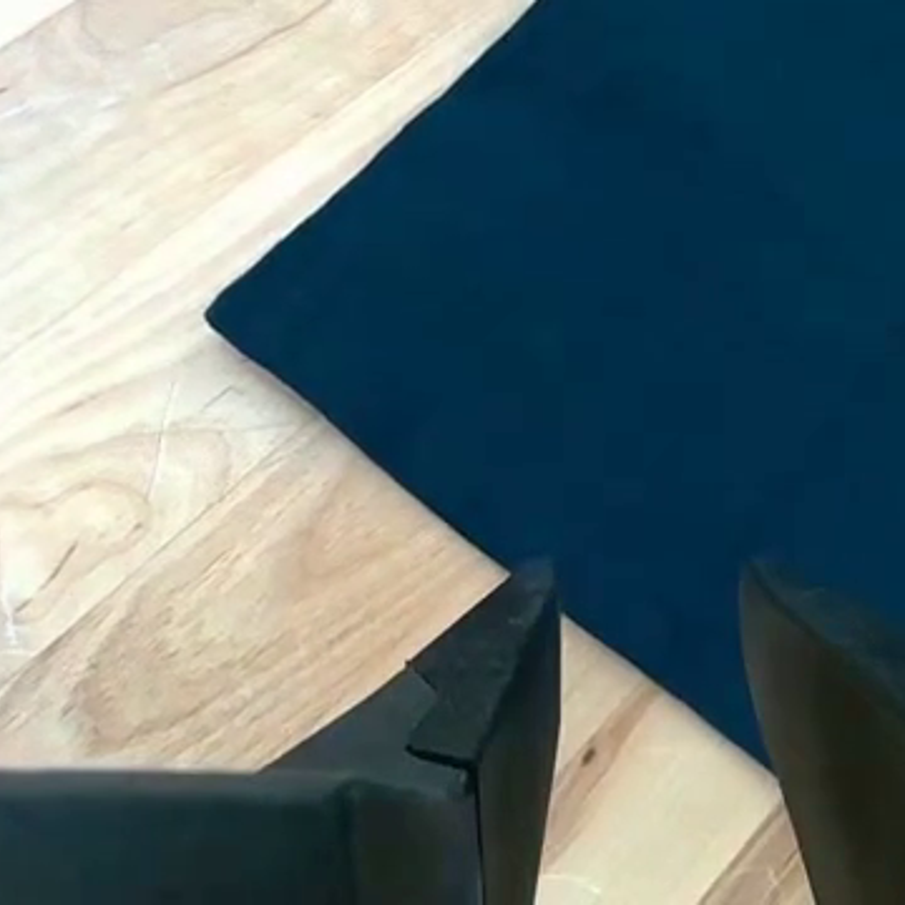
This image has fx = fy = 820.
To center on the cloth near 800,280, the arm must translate right.
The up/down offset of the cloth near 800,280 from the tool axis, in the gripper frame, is 0.028 metres up.
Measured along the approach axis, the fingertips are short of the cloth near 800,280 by 0.117 metres.
